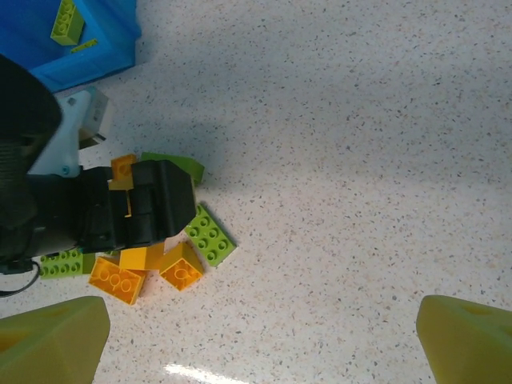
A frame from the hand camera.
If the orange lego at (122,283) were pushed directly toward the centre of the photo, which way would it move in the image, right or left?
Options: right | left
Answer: right
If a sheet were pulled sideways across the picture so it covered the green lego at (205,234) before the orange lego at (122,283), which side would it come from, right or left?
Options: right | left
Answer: right
